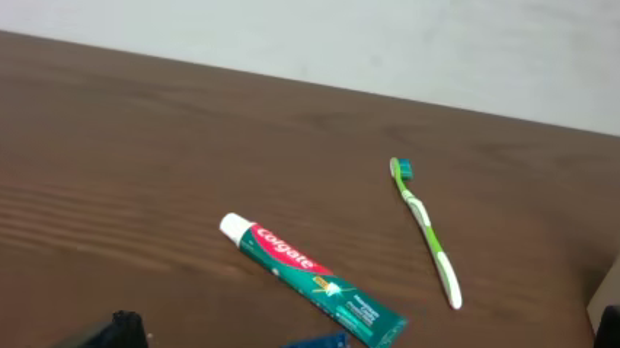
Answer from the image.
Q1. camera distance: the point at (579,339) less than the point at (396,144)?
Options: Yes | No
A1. Yes

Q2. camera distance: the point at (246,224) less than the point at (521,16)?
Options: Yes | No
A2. Yes

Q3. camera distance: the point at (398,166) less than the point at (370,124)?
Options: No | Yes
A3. Yes

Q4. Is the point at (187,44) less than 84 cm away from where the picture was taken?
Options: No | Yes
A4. Yes

